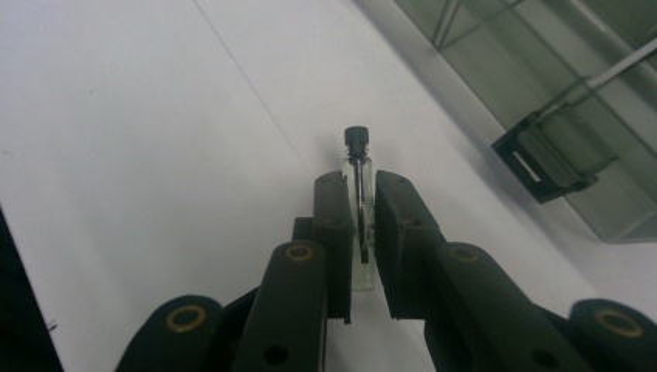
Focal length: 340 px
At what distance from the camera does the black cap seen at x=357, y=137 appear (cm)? I'd say 9.7 cm.
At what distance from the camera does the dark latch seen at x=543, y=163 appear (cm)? I'd say 10.5 cm.
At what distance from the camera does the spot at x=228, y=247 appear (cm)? I'd say 12.4 cm.
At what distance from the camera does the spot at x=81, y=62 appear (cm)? I'd say 14.5 cm.
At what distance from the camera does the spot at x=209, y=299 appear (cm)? I'd say 6.0 cm.
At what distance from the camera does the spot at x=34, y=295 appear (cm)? I'd say 12.2 cm.
